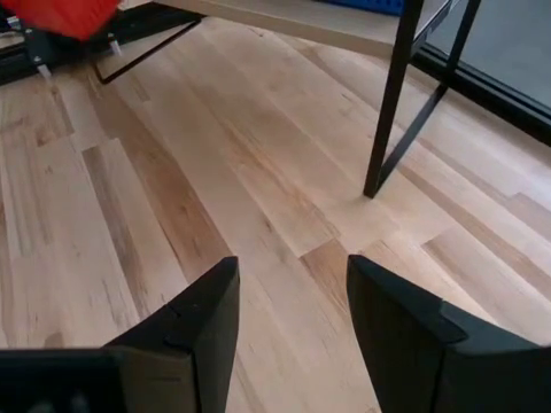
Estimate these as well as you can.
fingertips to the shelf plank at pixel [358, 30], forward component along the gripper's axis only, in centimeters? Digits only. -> 17.5
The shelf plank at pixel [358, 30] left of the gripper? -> No
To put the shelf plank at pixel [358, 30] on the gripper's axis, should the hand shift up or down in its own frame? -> up
